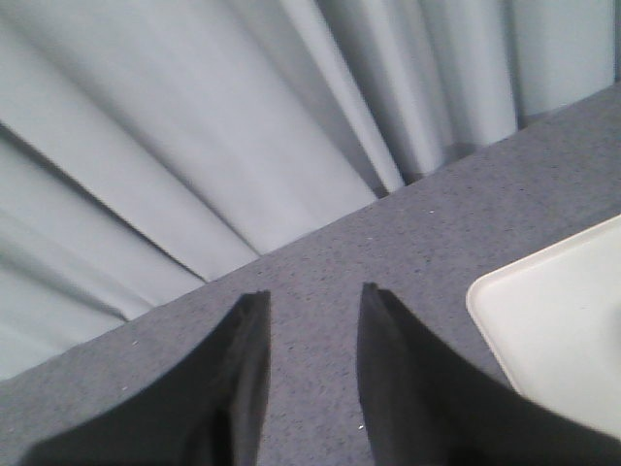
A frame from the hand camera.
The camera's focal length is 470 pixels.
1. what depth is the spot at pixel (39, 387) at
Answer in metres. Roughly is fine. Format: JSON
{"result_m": 0.71}
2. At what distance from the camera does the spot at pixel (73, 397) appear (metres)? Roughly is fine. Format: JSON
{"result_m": 0.67}
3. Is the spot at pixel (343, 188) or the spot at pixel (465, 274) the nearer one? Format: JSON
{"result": "spot at pixel (465, 274)"}
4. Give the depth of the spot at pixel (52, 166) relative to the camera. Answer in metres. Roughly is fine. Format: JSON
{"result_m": 0.53}
